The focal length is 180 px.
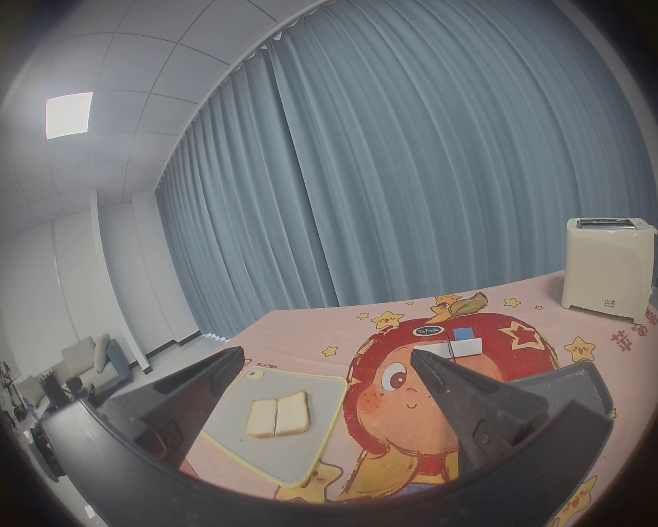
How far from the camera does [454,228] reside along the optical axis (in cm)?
77.9

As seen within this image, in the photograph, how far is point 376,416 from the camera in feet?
0.640

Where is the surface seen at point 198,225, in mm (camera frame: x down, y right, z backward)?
(-435, -1485, -1722)

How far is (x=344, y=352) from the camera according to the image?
36.3 centimetres

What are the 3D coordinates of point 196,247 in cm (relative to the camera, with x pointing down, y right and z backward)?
(-19.4, -164.3, -188.9)

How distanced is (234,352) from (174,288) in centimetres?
361.7

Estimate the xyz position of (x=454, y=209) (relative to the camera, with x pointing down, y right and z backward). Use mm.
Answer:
(-272, 628, -754)

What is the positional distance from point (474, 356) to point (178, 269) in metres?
3.509

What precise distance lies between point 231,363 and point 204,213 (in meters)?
2.081

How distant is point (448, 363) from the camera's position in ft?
0.225

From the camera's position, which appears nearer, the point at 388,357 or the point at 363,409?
the point at 363,409

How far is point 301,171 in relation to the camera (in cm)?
107.1

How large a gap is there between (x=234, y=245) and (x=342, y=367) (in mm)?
1554

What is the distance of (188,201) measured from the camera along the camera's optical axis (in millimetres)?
1727

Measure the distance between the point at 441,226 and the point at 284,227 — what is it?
0.973 m

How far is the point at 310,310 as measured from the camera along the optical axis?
657 millimetres

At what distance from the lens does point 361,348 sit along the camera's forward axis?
1.175ft

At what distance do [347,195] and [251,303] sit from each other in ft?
4.430

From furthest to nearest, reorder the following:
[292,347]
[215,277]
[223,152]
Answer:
[215,277] → [223,152] → [292,347]

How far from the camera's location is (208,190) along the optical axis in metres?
1.496

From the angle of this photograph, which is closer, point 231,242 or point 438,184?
point 438,184

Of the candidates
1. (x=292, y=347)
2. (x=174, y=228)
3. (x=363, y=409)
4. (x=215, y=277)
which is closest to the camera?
(x=363, y=409)
